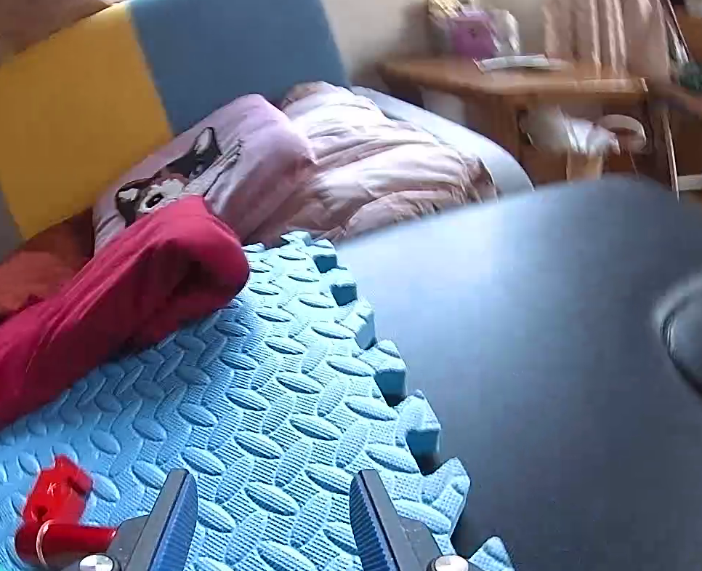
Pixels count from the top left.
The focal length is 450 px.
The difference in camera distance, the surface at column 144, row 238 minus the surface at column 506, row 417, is 81 millimetres.
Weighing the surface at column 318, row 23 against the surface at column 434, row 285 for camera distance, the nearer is the surface at column 434, row 285.
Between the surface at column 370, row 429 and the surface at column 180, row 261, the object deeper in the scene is the surface at column 180, row 261.
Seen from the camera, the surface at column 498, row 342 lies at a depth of 275 millimetres.
